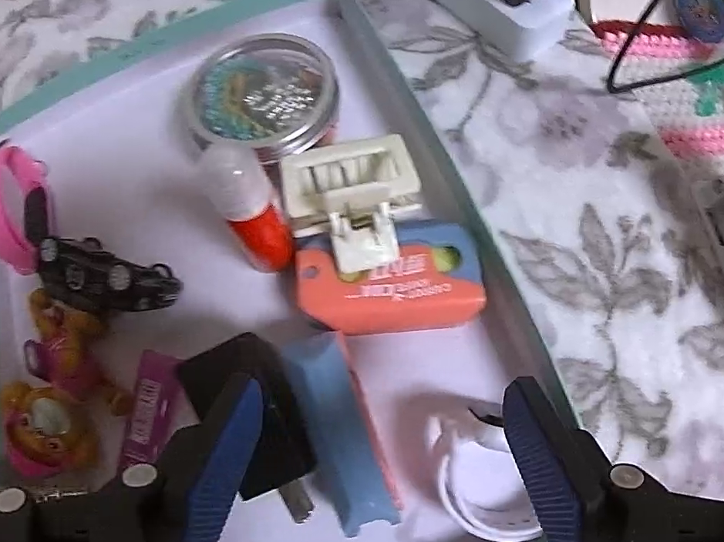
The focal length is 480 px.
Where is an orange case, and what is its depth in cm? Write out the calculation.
Position in the image: (389, 286)
Edge pixels: (296, 288), (480, 268)
Apparent span = sqrt((480 - 296)**2 + (288 - 268)**2) = 185 px
Actual span ~ 7.0 cm
Depth = focal length * actual span / apparent span = 480 * 7.0 / 185 = 18.2 cm
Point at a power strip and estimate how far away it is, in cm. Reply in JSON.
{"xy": [506, 18], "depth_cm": 22.7}
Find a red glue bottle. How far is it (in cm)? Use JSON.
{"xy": [254, 216], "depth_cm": 15.1}
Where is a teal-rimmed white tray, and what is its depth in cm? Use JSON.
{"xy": [424, 147], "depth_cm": 20.7}
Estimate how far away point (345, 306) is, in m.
0.172
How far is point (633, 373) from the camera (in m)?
0.186
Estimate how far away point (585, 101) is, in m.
0.236
